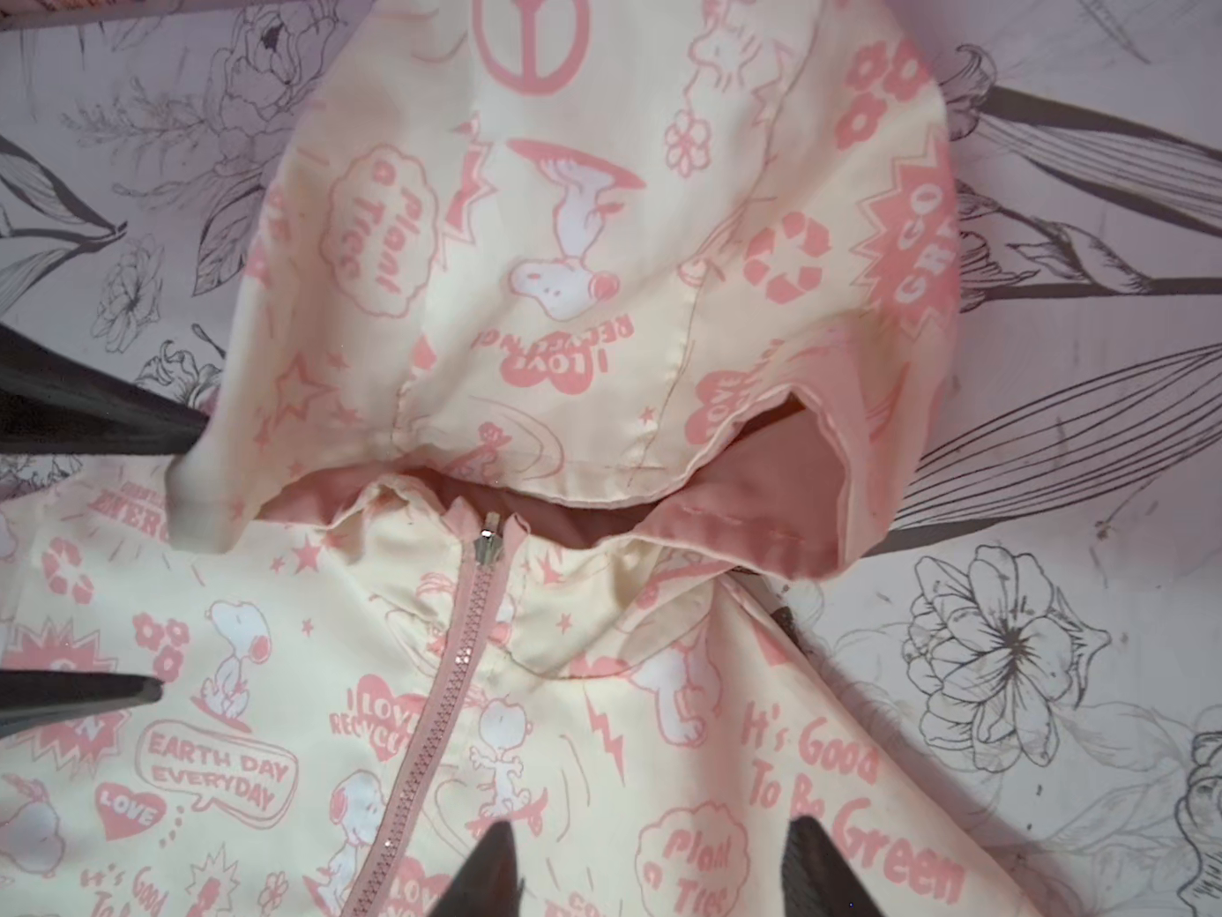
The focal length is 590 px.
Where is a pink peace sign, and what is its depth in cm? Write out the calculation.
Pixel: (532, 82)
Opposite edges: (478, 47), (587, 47)
Span in pixels = 587 - 478 = 109 px
True span ≈ 3.0 cm
Distance from the camera = focal length × true span / span in pixels = 590 × 3.0 / 109 = 16.2 cm
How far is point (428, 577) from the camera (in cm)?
23.4
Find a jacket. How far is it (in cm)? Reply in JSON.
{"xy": [591, 339], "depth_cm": 20.7}
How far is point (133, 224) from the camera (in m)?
0.348
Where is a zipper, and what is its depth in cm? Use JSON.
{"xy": [480, 567], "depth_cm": 22.7}
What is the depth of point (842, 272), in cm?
19.2
